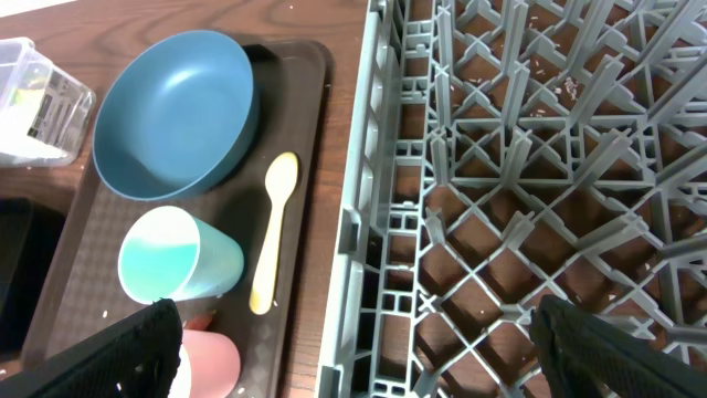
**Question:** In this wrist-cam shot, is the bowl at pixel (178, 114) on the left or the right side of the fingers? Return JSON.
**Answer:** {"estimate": "left"}

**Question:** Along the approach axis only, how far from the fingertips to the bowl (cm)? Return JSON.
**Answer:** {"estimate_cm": 36.4}

